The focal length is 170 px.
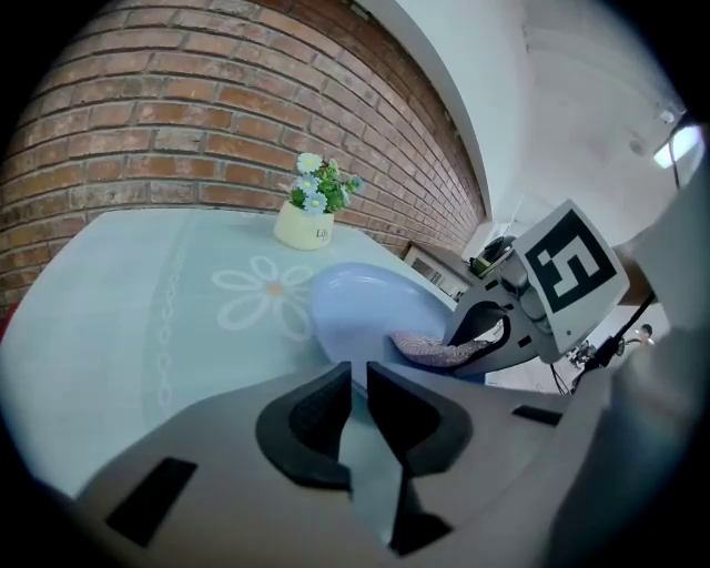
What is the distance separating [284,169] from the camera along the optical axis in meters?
0.381

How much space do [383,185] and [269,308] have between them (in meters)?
0.660

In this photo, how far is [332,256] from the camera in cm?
34.6

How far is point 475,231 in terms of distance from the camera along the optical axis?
207.3 centimetres

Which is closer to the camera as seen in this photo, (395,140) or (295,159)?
(295,159)

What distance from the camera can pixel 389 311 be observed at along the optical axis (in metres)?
0.252

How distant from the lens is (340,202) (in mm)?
313

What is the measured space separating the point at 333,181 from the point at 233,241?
203 millimetres

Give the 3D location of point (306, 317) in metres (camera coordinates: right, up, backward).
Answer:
(-0.054, -0.040, -0.184)

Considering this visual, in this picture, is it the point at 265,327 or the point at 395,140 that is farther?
the point at 395,140

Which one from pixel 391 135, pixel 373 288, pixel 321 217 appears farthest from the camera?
pixel 391 135

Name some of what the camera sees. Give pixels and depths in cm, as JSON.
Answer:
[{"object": "scrubber", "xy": [435, 352], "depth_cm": 15.0}]

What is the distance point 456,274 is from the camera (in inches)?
33.38

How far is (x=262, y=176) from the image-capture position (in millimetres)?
360

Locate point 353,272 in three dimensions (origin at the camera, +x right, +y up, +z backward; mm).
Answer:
(-2, 17, -265)

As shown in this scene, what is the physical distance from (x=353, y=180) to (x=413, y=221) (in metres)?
0.712

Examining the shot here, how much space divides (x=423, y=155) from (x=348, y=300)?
2.658ft

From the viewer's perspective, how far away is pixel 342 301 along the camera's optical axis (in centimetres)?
22.0
